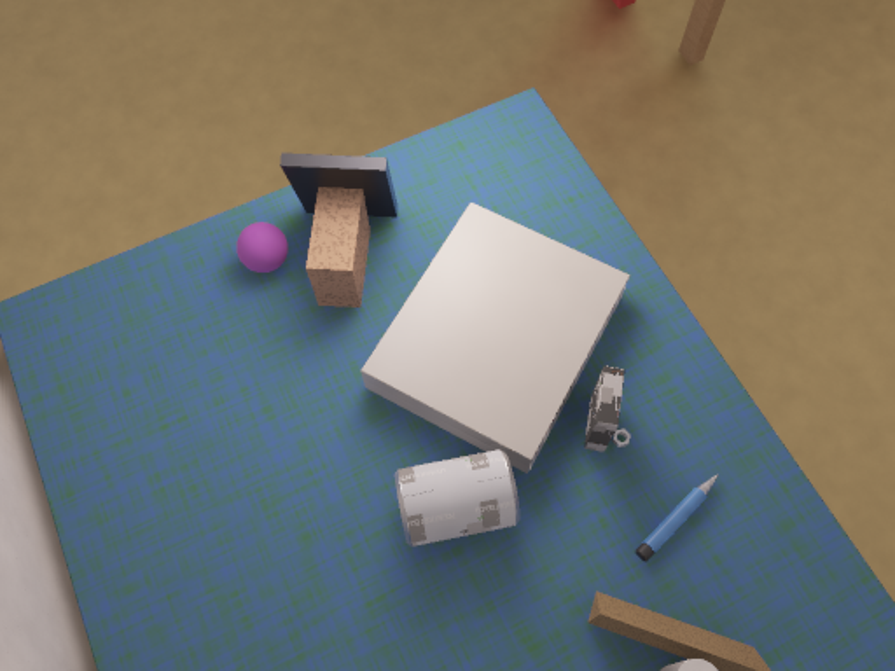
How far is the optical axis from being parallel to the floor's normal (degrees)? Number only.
25

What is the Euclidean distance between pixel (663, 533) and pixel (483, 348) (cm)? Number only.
25.5

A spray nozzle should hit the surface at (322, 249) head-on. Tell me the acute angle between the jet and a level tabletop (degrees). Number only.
90

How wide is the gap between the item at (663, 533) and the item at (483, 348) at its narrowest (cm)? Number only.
12.8

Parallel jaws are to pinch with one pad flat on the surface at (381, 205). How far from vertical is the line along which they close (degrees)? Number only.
76

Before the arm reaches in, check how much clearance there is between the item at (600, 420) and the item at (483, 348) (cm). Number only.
2.1

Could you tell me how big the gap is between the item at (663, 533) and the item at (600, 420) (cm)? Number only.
8.8

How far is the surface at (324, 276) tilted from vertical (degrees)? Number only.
2

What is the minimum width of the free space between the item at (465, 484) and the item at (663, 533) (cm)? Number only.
11.8

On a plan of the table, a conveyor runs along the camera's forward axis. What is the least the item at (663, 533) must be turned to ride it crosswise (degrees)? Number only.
43

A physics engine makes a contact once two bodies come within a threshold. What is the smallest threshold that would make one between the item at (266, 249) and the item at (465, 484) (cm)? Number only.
27.9

